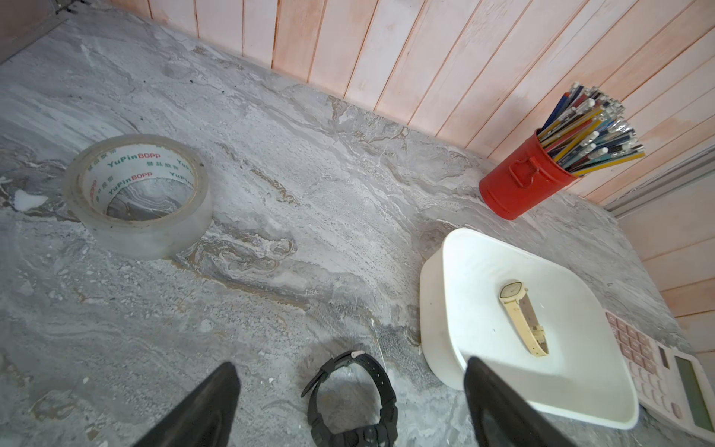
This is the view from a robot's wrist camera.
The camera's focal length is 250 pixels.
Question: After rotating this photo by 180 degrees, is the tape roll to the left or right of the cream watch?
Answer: right

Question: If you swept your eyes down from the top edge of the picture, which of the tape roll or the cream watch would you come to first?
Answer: the tape roll

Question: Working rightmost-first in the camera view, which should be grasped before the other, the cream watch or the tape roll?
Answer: the cream watch

